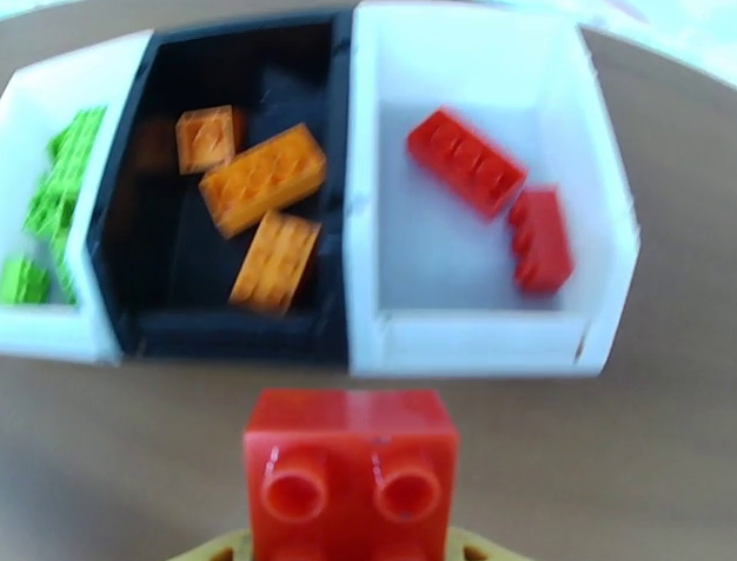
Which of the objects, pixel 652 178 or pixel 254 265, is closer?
pixel 254 265

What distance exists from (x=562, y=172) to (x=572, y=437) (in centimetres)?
13.9

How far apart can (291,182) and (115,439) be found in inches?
6.89

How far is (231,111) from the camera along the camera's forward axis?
0.272 m

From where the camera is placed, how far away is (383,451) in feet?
0.212

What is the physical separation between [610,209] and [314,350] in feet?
0.469

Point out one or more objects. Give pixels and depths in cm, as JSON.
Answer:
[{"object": "black bin", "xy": [234, 338], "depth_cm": 21.7}, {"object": "red brick", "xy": [351, 497], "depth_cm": 6.5}]

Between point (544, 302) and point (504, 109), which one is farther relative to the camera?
point (504, 109)

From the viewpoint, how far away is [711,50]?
318mm

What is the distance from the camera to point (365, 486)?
6.5cm

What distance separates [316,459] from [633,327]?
24.0 centimetres

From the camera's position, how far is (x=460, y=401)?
0.786 ft

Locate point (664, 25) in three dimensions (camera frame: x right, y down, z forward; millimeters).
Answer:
(260, -227, 321)

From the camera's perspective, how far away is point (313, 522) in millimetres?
65

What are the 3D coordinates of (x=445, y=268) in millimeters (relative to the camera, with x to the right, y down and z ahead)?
(41, -7, 260)

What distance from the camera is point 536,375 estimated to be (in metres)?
0.241

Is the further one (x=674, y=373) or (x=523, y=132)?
(x=523, y=132)

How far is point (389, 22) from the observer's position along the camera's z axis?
23.4 cm
